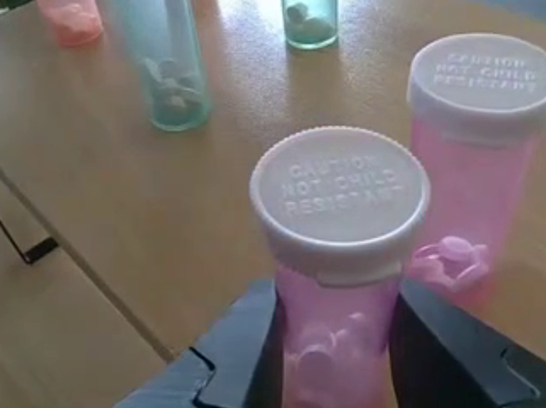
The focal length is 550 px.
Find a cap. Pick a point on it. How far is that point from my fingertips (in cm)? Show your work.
Where the fingertips would meet: at (340, 297), depth ≈ 10.9 cm
Cap: at (337, 184), depth ≈ 8.2 cm
Ahead = object depth − fingertip depth = 8.2 − 10.9 = -2.7 cm
Right of the fingertips ≈ -0.3 cm
Down from the fingertips ≈ -2.1 cm
Straight-line distance = √(ahead² + right² + down²) = √((-2.7)² + (-0.3)² + (-2.1)²) = 3.4 cm
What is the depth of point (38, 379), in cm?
29.2
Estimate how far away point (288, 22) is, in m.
0.222
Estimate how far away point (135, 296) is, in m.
0.145
